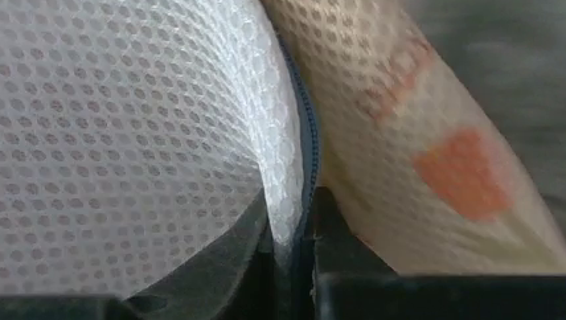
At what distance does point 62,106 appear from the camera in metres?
0.136

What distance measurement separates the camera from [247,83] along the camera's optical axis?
11.4 cm

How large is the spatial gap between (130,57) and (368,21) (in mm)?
56

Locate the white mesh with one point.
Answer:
(15, 103)

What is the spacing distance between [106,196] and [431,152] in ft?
0.262

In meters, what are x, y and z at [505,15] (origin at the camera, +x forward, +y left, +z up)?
(0.183, -0.074, 0.048)

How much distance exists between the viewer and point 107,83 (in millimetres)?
136

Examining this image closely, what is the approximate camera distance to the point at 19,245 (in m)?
0.142

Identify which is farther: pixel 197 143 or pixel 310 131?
pixel 197 143

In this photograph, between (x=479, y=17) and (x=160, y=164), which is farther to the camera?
(x=479, y=17)

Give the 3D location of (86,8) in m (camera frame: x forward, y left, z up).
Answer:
(0.128, 0.043, 0.034)

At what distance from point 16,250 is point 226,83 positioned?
65mm

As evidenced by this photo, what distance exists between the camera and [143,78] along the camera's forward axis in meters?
0.134

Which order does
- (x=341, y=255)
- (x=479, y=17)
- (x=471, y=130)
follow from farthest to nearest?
(x=479, y=17) > (x=471, y=130) > (x=341, y=255)

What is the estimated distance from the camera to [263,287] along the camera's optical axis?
8.1 cm

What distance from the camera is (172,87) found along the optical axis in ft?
0.441

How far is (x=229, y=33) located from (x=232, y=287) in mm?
57

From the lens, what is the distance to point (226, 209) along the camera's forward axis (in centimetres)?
14.3
